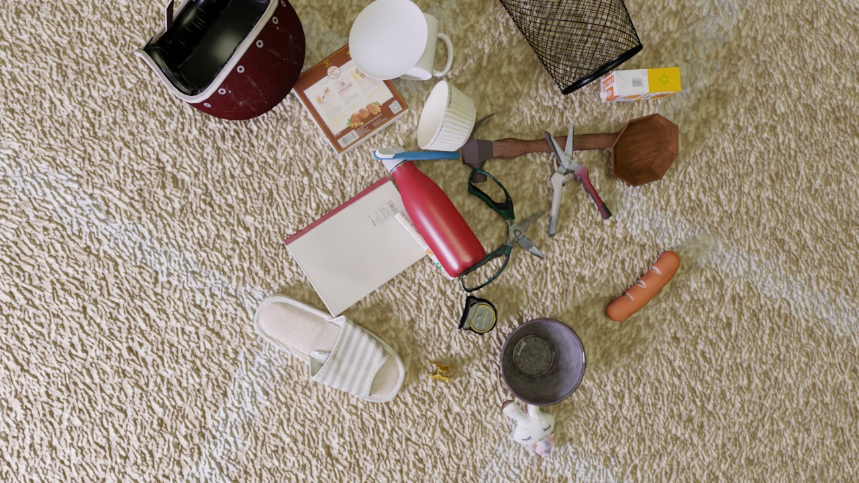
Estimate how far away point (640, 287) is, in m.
1.059
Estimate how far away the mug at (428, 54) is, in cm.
102.9
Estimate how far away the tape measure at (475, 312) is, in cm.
105.0
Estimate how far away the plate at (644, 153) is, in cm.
106.6
